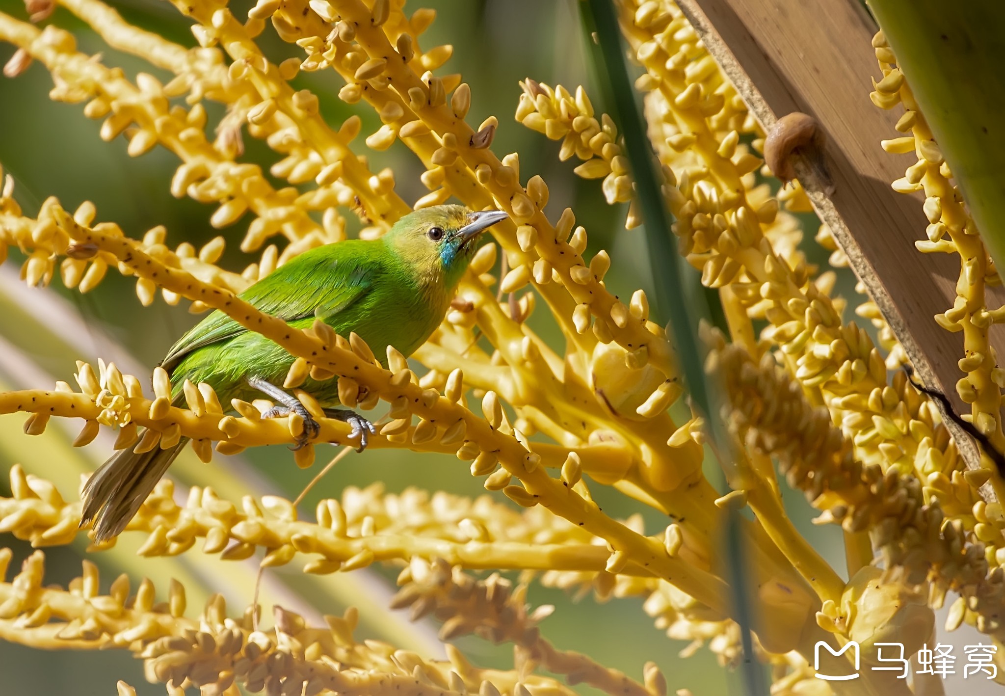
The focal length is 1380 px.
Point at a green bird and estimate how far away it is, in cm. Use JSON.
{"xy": [301, 296], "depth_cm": 44.5}
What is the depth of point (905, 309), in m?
0.29
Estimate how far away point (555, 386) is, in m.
0.33
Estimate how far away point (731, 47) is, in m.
0.30
